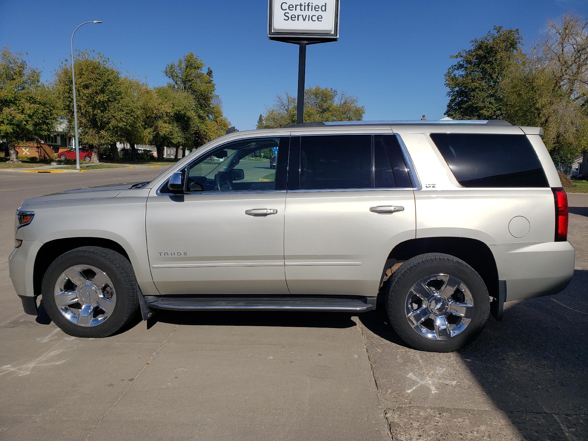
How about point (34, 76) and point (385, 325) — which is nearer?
point (385, 325)

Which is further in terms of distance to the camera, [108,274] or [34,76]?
[34,76]

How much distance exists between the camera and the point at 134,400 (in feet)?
10.3

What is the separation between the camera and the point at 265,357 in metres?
3.80

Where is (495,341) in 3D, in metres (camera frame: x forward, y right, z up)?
(4.14, 1.92, -1.15)

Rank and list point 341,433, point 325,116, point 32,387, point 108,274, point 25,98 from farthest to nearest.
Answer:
1. point 325,116
2. point 25,98
3. point 108,274
4. point 32,387
5. point 341,433

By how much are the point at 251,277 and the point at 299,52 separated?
21.5 feet

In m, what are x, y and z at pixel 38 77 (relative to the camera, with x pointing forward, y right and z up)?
(33.28, -19.56, 10.91)

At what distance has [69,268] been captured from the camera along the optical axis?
4.00 metres

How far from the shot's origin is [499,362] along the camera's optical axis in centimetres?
373

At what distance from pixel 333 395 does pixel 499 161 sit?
247 centimetres

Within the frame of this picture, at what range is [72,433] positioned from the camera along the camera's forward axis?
9.07 feet

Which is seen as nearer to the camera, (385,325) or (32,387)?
(32,387)

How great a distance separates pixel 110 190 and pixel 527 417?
3.95 m

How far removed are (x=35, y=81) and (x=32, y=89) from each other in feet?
2.67

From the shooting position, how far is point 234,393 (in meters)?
3.22

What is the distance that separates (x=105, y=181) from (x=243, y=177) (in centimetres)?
1929

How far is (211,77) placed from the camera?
3027 inches

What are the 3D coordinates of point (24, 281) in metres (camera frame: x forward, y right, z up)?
(4.04, -2.50, -0.56)

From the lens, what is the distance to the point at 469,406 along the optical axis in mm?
3068

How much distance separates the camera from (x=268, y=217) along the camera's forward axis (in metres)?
3.82

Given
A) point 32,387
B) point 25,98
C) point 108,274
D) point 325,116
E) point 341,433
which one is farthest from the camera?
point 325,116

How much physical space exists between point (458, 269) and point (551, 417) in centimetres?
127
